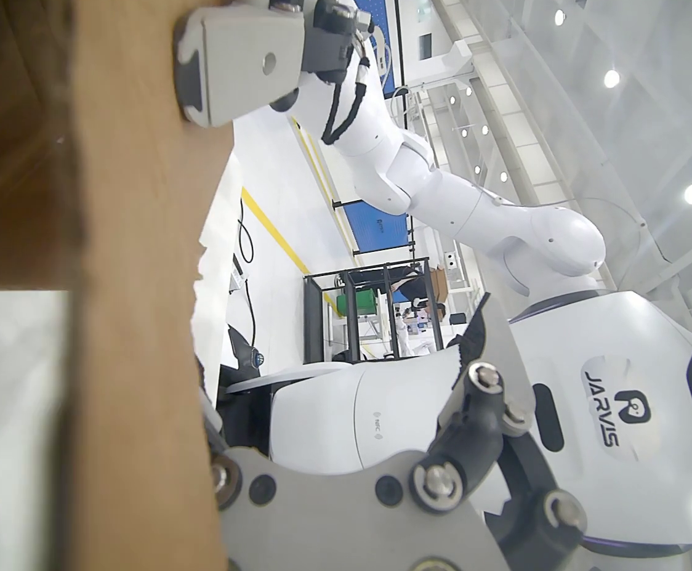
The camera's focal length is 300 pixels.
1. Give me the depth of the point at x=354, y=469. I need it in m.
0.441 metres.
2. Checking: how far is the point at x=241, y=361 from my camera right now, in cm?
86.1 centimetres.
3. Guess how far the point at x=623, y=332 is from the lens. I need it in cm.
32.5 centimetres.
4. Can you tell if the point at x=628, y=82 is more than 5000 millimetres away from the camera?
No.
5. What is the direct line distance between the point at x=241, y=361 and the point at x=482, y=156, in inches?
222.8 inches.
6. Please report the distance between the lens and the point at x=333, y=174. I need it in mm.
3649 millimetres.
